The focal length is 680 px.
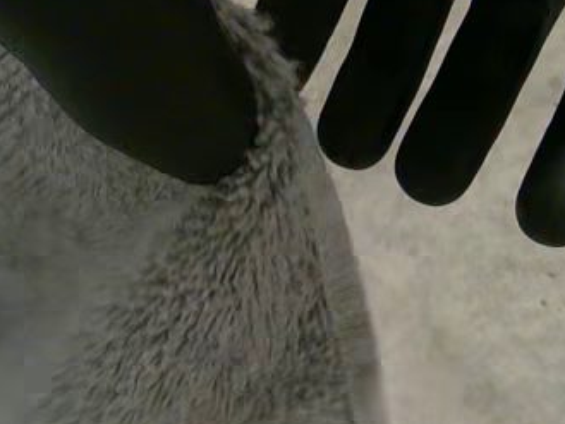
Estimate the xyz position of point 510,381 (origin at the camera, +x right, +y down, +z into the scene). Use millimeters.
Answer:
(218, 163, 627)

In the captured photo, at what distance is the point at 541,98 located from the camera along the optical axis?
62.5 centimetres

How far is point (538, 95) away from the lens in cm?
62.7

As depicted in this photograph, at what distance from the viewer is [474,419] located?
2.105 ft

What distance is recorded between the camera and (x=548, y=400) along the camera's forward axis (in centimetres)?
61.1

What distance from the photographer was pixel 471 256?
647 millimetres

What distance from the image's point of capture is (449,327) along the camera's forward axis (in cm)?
65.5

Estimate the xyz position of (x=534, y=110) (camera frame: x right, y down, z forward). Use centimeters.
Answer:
(24.1, -9.7, 62.8)

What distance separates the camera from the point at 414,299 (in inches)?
26.47

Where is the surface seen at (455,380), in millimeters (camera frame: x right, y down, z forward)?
(171, 165, 650)

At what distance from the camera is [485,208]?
2.112ft

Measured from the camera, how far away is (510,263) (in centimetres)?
63.0
